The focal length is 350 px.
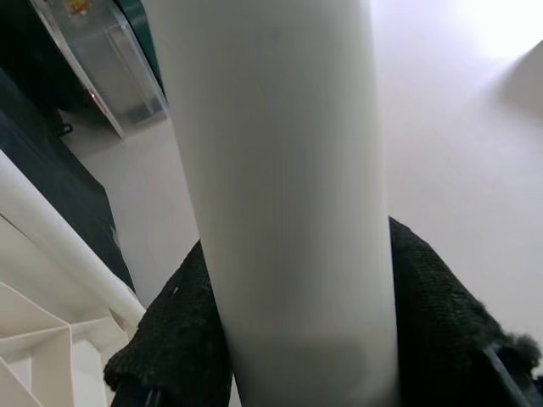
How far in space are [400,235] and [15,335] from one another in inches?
11.48

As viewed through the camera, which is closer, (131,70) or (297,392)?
(297,392)

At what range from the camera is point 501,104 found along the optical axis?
0.81 m

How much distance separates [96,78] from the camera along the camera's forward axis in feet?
2.53

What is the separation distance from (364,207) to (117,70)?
2.858ft

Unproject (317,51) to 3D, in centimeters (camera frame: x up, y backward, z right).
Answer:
(2.3, -5.2, 0.7)

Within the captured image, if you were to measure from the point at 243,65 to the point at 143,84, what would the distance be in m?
0.88

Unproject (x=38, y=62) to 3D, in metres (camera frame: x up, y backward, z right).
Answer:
(0.311, -0.740, -0.502)

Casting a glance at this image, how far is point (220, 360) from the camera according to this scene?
6.3 centimetres

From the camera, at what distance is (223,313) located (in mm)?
62

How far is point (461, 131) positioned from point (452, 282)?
2.796 ft

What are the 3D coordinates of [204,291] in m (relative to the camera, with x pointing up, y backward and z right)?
(-0.016, -0.065, -0.013)

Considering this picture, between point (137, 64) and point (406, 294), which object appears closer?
point (406, 294)

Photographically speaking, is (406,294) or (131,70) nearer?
(406,294)

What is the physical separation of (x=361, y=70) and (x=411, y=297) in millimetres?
42

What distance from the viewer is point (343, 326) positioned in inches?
2.23

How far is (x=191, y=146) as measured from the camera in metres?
0.06

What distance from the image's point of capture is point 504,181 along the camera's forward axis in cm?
73.5

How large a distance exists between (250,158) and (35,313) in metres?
0.29

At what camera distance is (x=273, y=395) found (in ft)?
0.20

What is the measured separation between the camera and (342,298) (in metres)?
0.06
